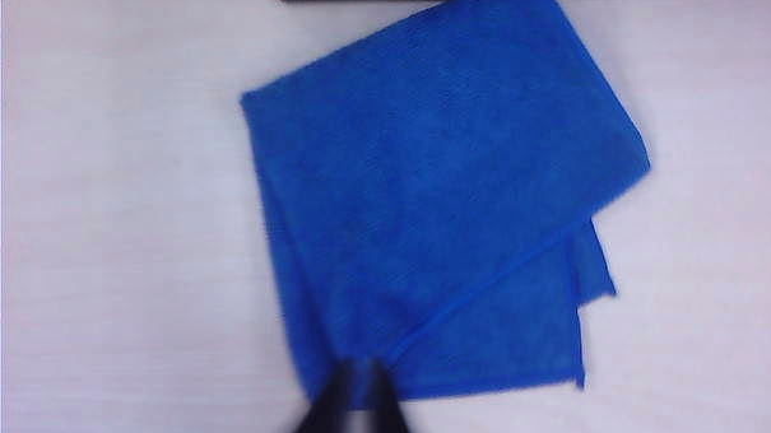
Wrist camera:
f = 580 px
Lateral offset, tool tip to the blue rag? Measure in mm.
Right by 18 mm
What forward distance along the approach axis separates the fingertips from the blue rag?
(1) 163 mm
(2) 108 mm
(1) 163 mm
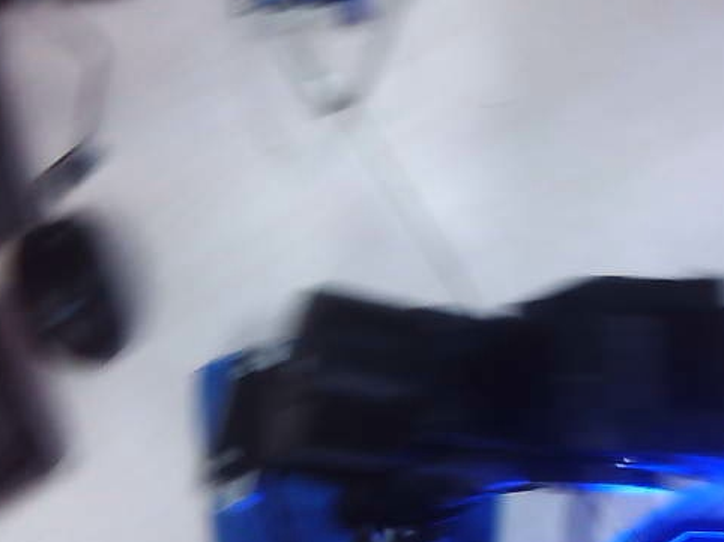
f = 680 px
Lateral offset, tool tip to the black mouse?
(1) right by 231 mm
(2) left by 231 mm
(2) left by 231 mm
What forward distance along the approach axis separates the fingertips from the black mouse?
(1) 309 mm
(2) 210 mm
(1) 309 mm
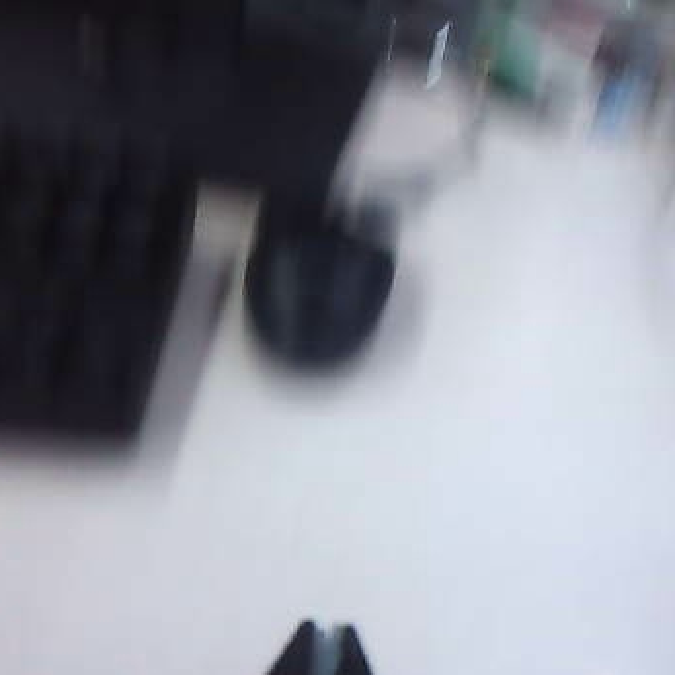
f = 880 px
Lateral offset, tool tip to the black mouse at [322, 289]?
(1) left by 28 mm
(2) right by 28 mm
(1) left by 28 mm
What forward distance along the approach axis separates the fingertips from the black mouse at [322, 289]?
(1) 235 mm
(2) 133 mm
(1) 235 mm
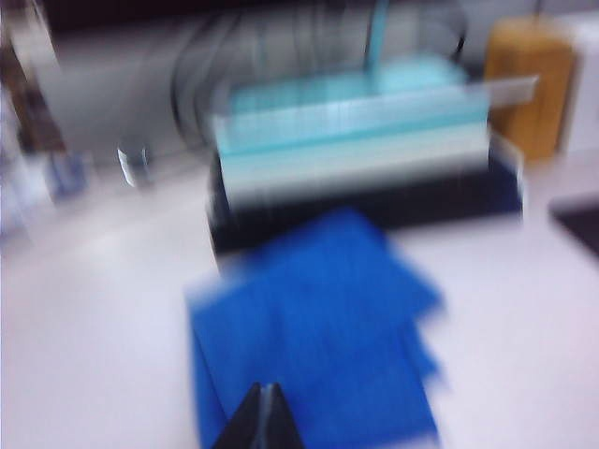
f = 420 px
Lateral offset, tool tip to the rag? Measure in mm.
Right by 13 mm
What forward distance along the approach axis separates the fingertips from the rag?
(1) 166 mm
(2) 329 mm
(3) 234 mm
(1) 166 mm
